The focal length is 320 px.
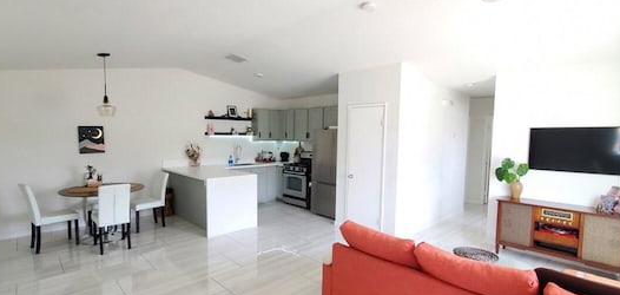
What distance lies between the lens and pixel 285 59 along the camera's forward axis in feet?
15.4

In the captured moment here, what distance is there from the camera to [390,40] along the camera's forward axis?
3.75 metres

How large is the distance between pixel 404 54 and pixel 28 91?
17.5ft

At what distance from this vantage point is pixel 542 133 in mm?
4235

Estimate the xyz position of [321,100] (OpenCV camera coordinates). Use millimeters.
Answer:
(215, -983, 6922)

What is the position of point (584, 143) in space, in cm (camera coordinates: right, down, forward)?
(319, -4, 399)

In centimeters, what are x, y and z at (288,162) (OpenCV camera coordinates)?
(-51, 33, 718)

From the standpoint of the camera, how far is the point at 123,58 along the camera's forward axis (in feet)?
14.6

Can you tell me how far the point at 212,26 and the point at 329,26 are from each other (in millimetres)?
1228

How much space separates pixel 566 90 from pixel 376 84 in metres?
2.22

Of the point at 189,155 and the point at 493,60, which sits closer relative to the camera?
the point at 493,60

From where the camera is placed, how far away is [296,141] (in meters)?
6.95

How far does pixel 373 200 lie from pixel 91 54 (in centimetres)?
427

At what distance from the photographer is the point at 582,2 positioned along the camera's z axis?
2.80m

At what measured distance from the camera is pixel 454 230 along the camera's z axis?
525 cm

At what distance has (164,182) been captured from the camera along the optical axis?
4906 mm

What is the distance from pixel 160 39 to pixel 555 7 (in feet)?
12.6

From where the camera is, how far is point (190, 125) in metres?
6.17

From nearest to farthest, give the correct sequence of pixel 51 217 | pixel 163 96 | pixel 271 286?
1. pixel 271 286
2. pixel 51 217
3. pixel 163 96

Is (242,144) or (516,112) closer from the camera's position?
(516,112)

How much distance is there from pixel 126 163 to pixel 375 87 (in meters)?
4.32

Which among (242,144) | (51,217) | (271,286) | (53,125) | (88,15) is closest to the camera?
(88,15)

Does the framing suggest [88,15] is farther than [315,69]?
No
